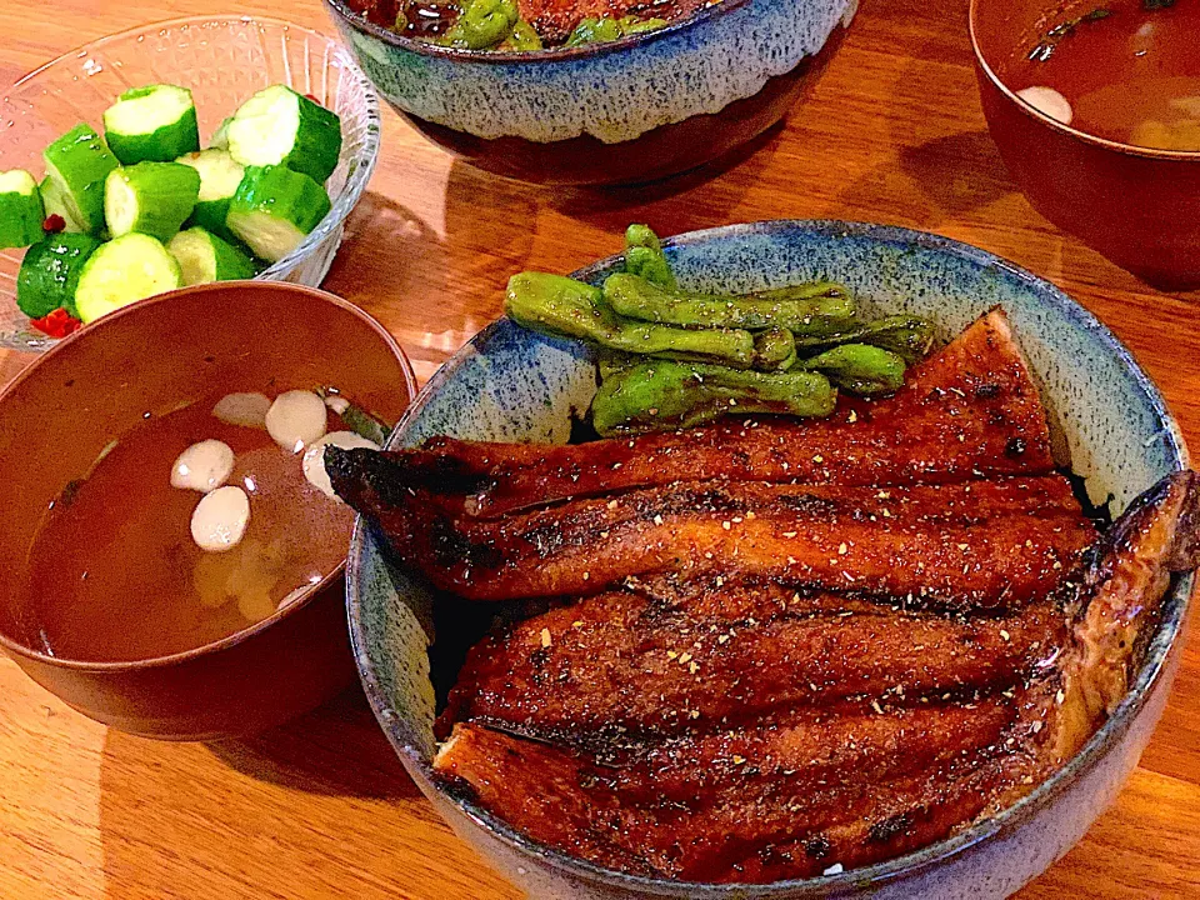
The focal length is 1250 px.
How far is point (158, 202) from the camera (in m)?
0.422
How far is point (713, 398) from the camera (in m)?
0.308
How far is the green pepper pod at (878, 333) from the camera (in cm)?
30.7
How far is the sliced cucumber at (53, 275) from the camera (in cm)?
42.6
